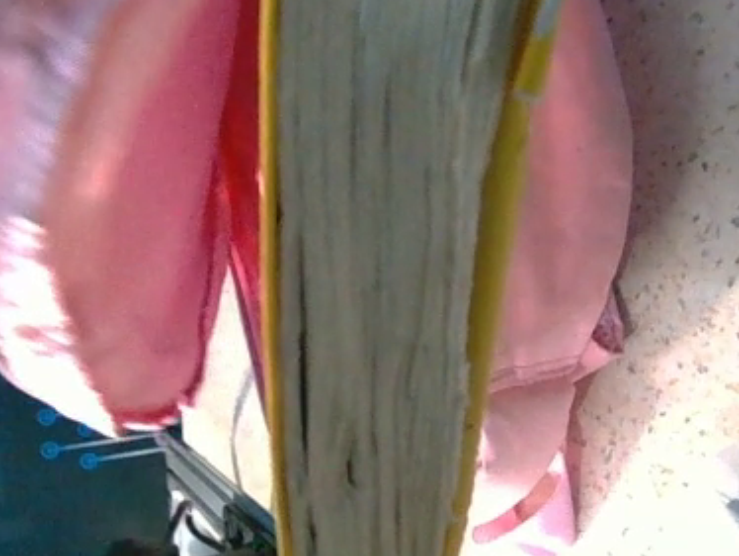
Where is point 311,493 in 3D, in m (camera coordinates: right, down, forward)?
(-0.005, 0.017, 0.060)

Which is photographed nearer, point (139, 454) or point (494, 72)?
point (494, 72)

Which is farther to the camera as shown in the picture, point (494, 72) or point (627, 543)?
point (627, 543)

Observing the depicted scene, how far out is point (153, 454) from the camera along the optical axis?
853 millimetres

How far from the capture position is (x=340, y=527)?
6.1cm

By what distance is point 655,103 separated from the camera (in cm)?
26.6

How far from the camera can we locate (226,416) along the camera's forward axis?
26.47 inches

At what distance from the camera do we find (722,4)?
0.24 metres

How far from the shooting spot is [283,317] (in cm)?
5.6

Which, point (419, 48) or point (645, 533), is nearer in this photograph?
point (419, 48)

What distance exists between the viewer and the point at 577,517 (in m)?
0.30

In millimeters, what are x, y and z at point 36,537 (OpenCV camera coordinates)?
(-355, 275, 791)

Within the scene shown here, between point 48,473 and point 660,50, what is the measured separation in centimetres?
74.5

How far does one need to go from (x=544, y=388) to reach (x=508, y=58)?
0.752 feet

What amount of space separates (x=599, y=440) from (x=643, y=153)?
0.11m

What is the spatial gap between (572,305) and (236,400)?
0.43 m

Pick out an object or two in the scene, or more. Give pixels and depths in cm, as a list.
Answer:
- yellow book (378,248): 5.9 cm

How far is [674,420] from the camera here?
263 mm
